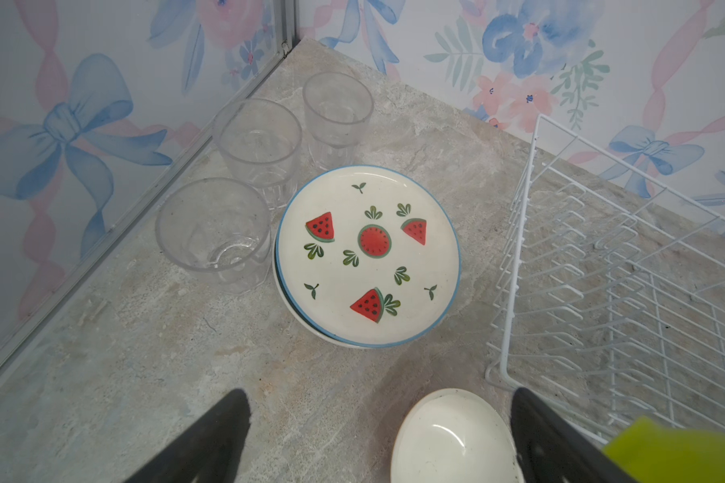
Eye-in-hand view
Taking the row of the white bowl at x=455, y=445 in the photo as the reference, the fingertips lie above it.
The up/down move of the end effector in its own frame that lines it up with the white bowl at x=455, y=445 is 0.21 meters down.
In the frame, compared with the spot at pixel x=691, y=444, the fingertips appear higher.
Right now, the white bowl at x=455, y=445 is 0.24 meters from the gripper tips.
